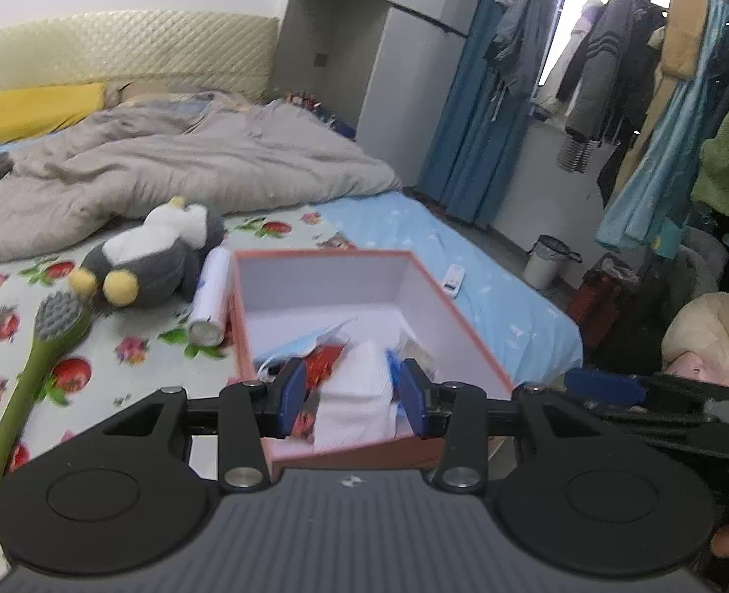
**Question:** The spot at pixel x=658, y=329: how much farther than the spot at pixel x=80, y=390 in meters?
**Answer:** 0.86 metres

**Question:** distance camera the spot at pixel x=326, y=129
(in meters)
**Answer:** 1.32 metres

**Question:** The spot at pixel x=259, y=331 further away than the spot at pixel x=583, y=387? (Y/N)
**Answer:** Y

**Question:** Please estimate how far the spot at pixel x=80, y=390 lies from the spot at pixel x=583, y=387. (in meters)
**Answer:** 0.56 metres

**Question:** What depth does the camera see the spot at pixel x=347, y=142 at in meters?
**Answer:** 1.30 metres

